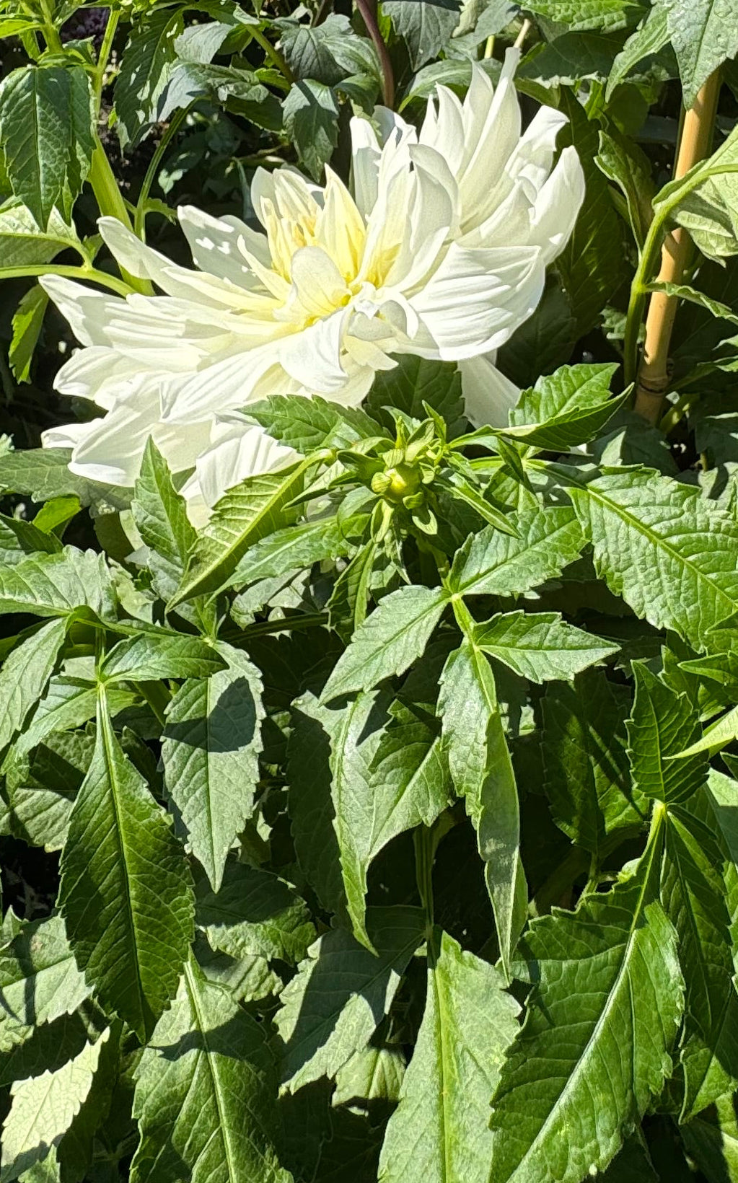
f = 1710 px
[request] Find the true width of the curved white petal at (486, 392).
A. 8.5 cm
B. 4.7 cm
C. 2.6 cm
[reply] C
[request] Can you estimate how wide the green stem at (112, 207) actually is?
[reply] 1.0 cm
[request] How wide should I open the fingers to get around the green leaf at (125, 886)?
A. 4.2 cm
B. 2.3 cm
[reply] A
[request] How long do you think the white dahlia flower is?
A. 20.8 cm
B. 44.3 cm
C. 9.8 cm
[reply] A
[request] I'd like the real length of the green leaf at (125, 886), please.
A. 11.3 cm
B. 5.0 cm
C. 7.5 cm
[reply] A
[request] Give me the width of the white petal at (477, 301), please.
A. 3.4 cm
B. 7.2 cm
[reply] A
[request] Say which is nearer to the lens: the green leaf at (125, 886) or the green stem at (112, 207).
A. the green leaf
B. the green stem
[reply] A
